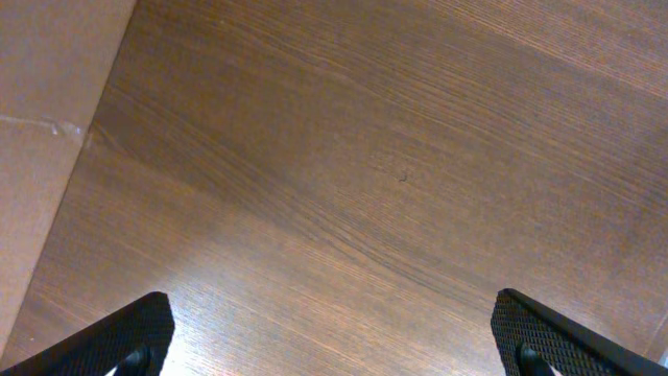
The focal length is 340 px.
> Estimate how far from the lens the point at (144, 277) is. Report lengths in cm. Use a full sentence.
In this image, the depth of the point at (144, 277) is roughly 39.2 centimeters.
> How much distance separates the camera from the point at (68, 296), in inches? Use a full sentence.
Seen from the camera, the point at (68, 296) lies at a depth of 15.9 inches.
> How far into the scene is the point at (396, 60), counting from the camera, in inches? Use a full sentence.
The camera sees the point at (396, 60) at a depth of 14.1 inches.
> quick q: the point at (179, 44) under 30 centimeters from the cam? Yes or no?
no
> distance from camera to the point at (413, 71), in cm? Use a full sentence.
The point at (413, 71) sits 35.6 centimeters from the camera.
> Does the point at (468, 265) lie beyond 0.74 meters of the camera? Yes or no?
no
